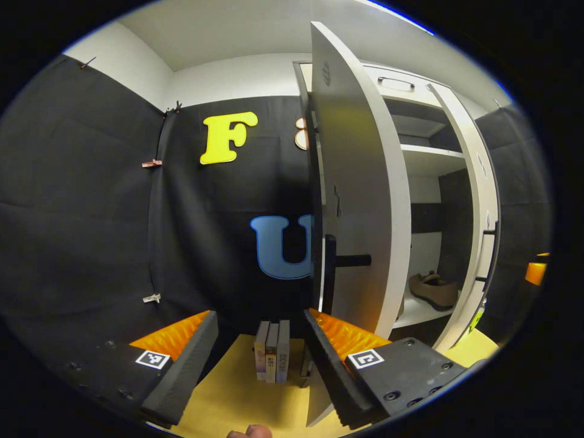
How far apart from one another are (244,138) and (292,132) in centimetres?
24.6

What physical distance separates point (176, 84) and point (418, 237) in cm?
180.6

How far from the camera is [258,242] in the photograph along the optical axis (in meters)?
0.890

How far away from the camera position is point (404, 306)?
1.400 ft

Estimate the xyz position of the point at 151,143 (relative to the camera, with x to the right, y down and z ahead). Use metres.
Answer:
(-0.708, -0.460, 0.738)

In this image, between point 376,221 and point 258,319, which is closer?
point 376,221

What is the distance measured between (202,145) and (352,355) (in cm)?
106.2

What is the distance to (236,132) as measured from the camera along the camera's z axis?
88.2 centimetres

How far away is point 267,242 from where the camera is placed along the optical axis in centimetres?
89.3

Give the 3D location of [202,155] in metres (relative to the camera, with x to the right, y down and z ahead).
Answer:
(-0.439, -0.372, 0.861)

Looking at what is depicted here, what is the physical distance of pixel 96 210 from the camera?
16.95 inches

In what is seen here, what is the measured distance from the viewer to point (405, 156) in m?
0.419

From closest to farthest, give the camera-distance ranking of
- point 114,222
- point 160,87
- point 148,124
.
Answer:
1. point 114,222
2. point 148,124
3. point 160,87

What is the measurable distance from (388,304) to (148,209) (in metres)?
0.968

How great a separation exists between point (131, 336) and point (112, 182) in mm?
749

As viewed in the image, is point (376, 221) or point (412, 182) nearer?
point (376, 221)

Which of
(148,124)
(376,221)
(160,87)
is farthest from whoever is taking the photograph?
(160,87)

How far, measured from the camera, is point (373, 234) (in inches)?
5.70

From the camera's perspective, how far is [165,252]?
759mm

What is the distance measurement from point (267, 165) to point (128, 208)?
2.235ft

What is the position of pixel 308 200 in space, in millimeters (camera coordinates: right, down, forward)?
(77, -97, 900)

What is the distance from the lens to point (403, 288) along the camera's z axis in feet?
0.351

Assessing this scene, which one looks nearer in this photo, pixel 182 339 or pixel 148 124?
pixel 182 339
